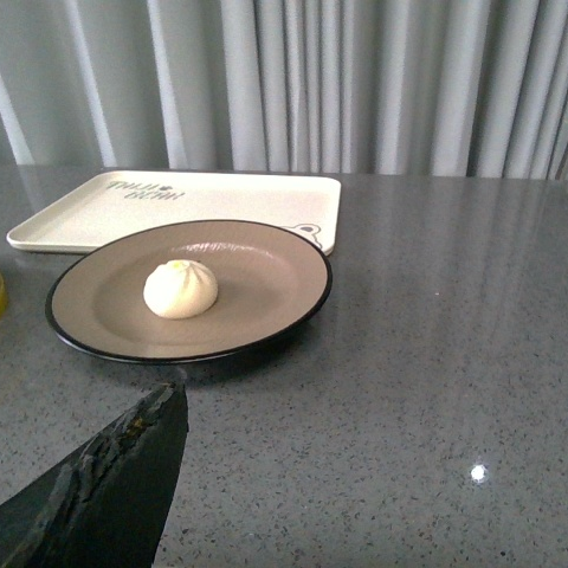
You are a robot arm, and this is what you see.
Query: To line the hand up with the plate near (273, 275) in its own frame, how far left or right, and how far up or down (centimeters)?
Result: It's 5.8 centimeters left and 12.6 centimeters down.
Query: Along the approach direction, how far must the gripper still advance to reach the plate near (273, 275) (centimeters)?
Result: The plate near (273, 275) is 28.8 centimeters ahead.
